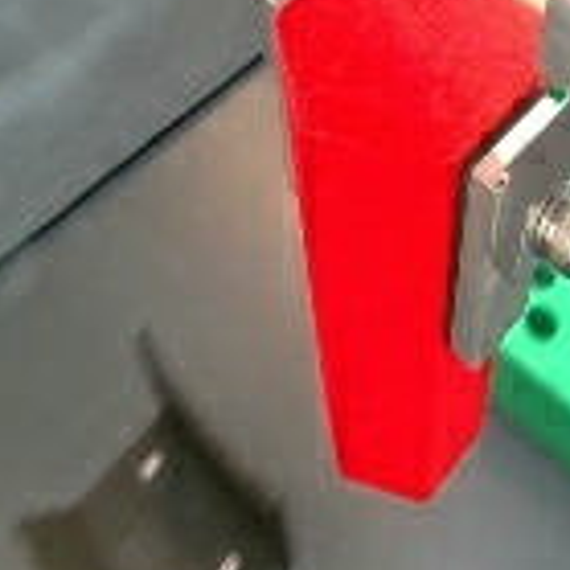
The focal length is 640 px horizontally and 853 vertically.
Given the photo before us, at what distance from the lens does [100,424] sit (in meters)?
0.451

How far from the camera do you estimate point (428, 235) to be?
117mm

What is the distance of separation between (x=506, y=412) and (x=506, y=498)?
48 millimetres

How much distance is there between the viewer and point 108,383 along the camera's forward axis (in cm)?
46.6

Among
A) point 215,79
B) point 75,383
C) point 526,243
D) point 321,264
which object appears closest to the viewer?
point 526,243

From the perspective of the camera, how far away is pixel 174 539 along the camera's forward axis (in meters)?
0.400

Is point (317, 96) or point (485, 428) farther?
point (485, 428)

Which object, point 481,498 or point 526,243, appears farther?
point 481,498

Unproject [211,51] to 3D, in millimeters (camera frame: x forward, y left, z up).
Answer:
(596, 63, 154)

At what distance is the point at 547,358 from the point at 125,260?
0.320 metres

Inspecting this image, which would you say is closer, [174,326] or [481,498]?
[481,498]

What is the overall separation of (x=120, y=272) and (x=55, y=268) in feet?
0.167

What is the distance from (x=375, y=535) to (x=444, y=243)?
0.308 meters

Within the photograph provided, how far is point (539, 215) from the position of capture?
0.101 meters

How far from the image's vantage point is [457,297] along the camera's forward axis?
0.124m

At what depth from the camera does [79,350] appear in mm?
481

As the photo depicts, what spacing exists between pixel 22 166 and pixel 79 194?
43 mm

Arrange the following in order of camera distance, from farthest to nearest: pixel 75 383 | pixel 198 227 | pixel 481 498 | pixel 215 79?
pixel 215 79 > pixel 198 227 > pixel 75 383 > pixel 481 498

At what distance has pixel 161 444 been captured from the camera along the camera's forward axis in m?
0.431

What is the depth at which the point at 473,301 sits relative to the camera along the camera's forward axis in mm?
120

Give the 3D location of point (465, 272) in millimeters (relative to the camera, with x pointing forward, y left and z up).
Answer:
(118, -34, 2)

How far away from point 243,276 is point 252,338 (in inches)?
1.73

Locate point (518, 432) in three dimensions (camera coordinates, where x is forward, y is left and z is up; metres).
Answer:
(0.420, -0.161, -0.076)
